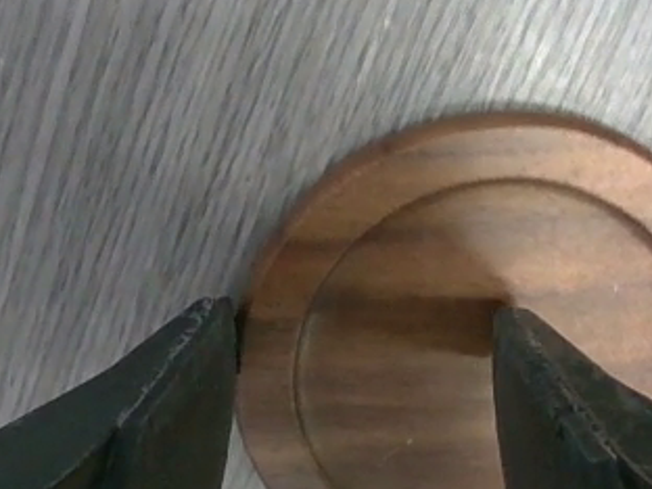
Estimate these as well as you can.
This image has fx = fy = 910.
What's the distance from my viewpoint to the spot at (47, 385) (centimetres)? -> 16 cm
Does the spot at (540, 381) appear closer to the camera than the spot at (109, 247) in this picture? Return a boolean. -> True
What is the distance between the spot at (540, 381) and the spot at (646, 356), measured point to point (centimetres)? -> 6 cm
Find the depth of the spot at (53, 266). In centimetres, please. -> 15 cm
